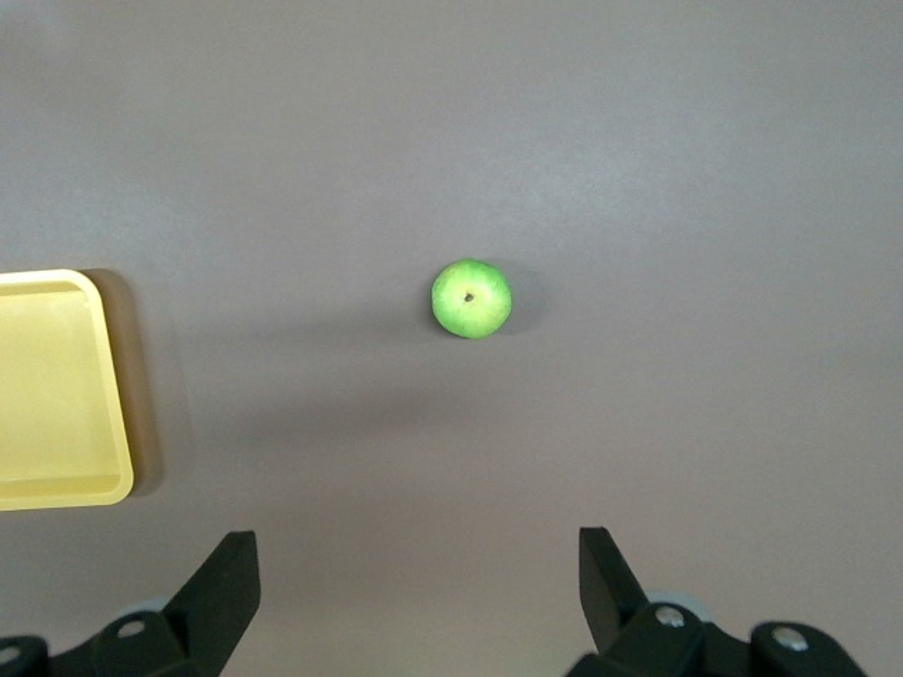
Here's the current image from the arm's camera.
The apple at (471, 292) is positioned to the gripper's right.
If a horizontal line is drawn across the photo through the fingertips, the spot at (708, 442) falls above it.
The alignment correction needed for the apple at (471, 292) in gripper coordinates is 3 cm to the right and 6 cm up.
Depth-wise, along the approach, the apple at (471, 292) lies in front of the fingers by 35 cm.
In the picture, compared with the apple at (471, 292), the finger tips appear lower.
